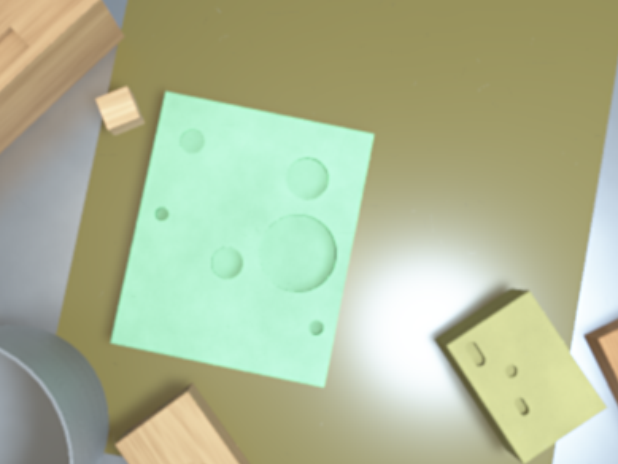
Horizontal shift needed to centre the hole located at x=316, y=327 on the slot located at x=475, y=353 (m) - 0.09 m
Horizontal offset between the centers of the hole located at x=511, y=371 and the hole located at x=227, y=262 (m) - 0.18 m
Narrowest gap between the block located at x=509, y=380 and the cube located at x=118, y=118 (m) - 0.22 m
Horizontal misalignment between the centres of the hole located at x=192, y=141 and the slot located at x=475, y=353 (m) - 0.21 m
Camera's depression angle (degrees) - 86 deg
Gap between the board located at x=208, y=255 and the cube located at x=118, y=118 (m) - 0.01 m
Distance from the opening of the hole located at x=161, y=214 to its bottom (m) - 0.01 m
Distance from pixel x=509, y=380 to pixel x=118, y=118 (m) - 0.28 m
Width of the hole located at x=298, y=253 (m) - 0.05 m
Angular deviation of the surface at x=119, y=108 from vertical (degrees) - 90 deg
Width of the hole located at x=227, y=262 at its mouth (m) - 0.02 m
